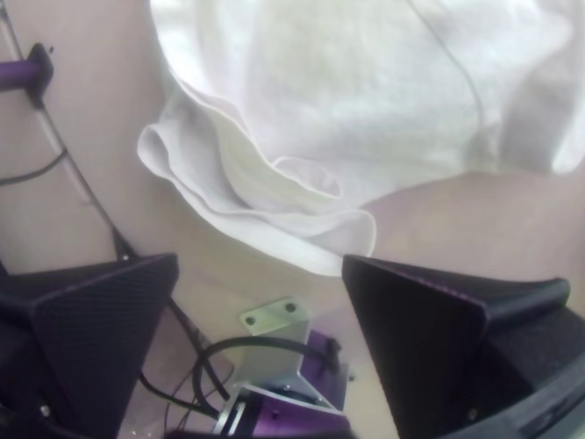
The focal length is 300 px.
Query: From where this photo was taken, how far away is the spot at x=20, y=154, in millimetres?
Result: It's about 232 millimetres away.
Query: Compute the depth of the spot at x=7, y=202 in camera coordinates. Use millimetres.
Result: The depth is 277 millimetres.
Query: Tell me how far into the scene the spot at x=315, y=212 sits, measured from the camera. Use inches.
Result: That's 5.8 inches.
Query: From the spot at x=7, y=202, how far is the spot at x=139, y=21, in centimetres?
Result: It's about 33.8 centimetres.
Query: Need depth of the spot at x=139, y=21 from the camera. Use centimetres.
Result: Around 15.3 centimetres.
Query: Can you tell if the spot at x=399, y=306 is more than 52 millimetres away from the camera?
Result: Yep
